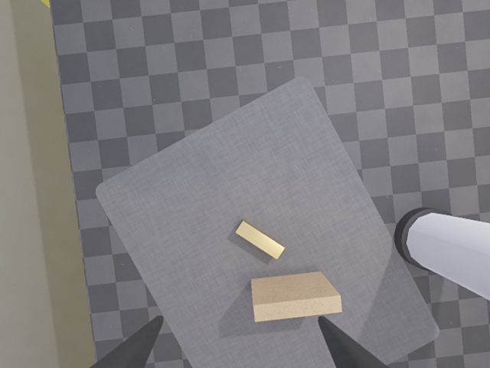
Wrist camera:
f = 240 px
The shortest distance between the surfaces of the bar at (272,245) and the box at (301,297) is 33mm.
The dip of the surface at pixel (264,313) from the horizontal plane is 0 deg.
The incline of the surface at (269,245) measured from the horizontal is 0 deg.
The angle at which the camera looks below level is 88 deg.
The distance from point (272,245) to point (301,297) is 75mm.
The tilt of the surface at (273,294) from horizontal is 90 deg.
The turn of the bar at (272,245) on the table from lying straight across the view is 33 deg.
